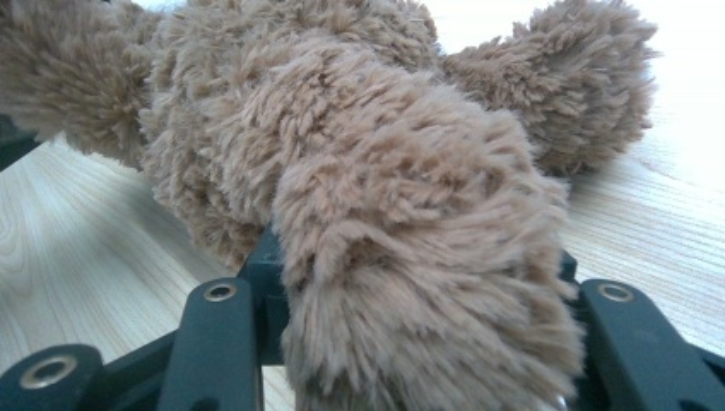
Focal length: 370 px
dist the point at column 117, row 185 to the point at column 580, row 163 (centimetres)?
Best guess: 34.6 centimetres.
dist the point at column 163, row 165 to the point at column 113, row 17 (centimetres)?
Best guess: 9.3 centimetres.
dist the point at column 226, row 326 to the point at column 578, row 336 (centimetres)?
Best guess: 6.2 centimetres.
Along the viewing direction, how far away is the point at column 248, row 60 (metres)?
0.110 metres, roughly.
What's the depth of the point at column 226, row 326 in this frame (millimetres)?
About 63 millimetres from the camera.
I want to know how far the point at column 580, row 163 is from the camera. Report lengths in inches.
Maybe 6.7 inches.
